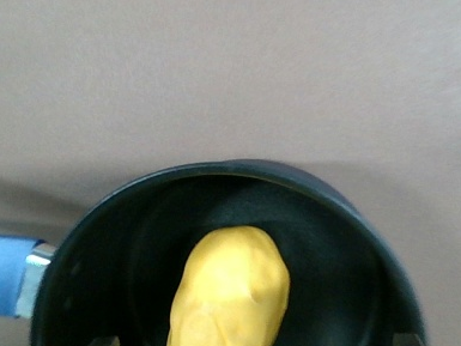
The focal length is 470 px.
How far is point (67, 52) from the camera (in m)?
0.27
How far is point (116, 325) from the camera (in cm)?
25.7
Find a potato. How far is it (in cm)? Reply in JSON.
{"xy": [230, 301], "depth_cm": 21.8}
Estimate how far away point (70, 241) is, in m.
0.19
